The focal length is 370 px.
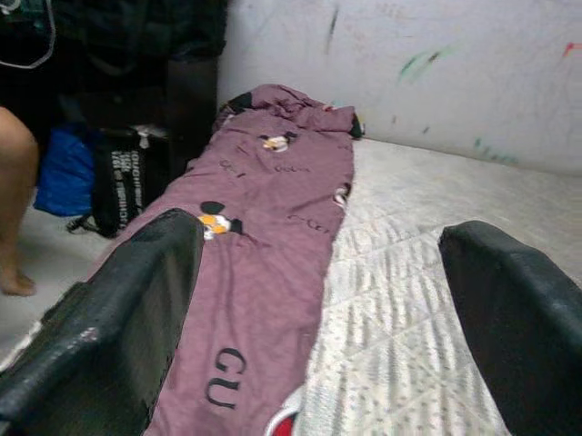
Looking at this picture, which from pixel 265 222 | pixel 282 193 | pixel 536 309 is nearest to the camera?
pixel 536 309

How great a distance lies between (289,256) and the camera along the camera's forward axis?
68.1cm

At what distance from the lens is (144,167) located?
1.215 m

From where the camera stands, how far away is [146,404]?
72mm

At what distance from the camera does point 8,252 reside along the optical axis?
0.976 m

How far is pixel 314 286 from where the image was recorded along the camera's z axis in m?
0.632

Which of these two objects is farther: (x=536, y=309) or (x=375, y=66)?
(x=375, y=66)

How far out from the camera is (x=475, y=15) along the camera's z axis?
113.7 cm

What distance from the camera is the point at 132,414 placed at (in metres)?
0.066

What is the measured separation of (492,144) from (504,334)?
143.2 centimetres

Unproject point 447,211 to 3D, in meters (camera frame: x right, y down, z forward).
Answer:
(0.405, -0.007, 0.961)

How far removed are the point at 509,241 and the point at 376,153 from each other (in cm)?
121.1

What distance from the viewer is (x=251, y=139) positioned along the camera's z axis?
110.8cm

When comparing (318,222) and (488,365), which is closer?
(488,365)

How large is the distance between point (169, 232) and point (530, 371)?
0.245ft

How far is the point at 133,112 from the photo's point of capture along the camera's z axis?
1101mm

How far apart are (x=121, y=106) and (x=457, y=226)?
3.881ft

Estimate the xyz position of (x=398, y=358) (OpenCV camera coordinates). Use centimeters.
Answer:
(16.0, 21.7, 55.4)

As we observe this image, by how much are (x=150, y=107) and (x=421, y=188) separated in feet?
2.710

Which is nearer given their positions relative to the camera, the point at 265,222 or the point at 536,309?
the point at 536,309

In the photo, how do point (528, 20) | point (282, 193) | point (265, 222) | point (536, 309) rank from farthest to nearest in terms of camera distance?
point (528, 20)
point (282, 193)
point (265, 222)
point (536, 309)

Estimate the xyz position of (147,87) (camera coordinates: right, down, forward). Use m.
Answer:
(-0.412, -0.360, 1.049)

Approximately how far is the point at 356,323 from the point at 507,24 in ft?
3.544
